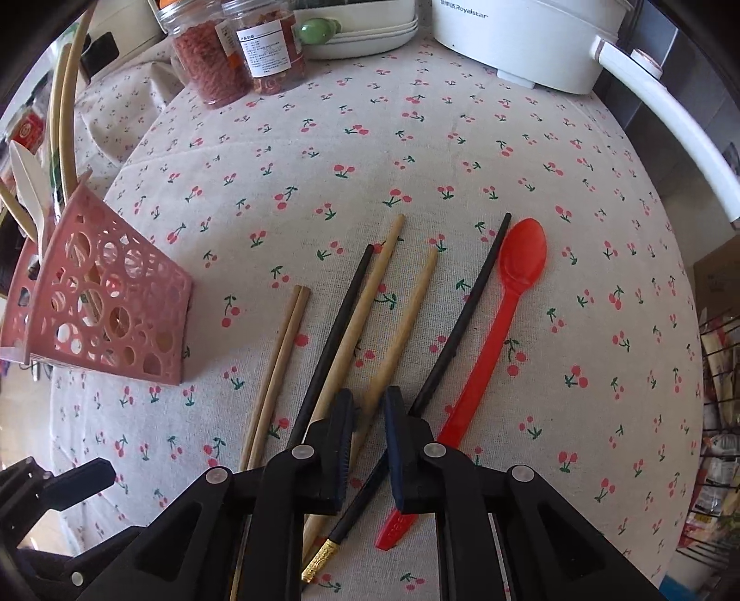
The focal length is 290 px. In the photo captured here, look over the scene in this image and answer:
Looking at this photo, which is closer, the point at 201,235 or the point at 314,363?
the point at 314,363

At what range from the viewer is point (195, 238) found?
0.156 metres

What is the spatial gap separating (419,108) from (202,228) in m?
0.186

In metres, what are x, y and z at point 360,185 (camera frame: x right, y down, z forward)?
(-0.007, -0.085, 0.158)

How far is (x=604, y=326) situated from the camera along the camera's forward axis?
128 mm

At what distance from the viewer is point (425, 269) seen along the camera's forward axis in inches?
5.58

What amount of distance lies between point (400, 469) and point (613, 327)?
15.4 cm

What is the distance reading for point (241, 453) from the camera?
0.122 meters

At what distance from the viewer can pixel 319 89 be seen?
7.50 inches

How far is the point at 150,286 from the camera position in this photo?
11.0cm

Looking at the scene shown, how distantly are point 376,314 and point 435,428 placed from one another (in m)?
0.060

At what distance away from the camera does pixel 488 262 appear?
5.49 inches

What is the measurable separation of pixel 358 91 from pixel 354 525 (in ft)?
1.012

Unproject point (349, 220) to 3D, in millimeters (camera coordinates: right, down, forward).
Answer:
(-13, -59, 152)

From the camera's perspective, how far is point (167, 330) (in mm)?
124

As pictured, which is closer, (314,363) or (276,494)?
(276,494)

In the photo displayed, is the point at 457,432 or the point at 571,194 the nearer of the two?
the point at 457,432

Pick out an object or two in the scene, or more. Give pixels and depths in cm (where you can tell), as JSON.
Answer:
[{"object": "pink perforated basket", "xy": [107, 315]}, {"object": "wooden chopstick", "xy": [407, 318], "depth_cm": 13.5}, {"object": "white electric pot", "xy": [527, 36]}, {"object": "red plastic spoon", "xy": [500, 315], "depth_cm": 13.0}]
